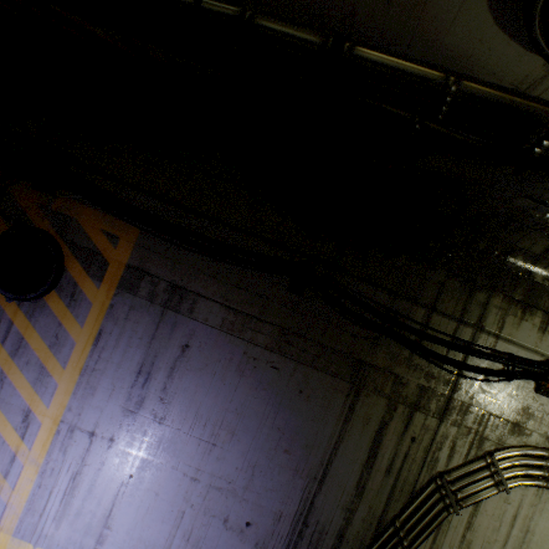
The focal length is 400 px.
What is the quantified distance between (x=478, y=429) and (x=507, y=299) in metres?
1.48

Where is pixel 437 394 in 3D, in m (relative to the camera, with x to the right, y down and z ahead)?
(1.84, 1.35, 4.30)

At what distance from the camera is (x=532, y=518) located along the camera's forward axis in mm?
4196

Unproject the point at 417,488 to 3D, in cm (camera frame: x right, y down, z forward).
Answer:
(161, 239, 432)

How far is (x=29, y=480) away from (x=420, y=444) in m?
4.35

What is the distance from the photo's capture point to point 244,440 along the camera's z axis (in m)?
4.50

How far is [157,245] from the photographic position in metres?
4.61

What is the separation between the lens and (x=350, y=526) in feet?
14.4

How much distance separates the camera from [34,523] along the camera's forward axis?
185 inches

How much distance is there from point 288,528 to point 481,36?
4.83 meters

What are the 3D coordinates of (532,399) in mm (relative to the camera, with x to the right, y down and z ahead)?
(2902, 1409, 4206)

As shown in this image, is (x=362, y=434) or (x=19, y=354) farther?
(x=19, y=354)

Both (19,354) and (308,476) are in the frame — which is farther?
(19,354)

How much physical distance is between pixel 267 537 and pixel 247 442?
1060 millimetres

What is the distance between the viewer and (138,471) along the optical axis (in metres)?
4.61

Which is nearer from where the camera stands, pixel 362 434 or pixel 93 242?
pixel 362 434

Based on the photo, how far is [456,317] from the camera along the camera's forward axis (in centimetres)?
429

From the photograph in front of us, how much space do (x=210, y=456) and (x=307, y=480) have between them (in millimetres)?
1107

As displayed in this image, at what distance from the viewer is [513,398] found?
13.9ft

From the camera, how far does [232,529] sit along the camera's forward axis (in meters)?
4.51

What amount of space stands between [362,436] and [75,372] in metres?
3.27
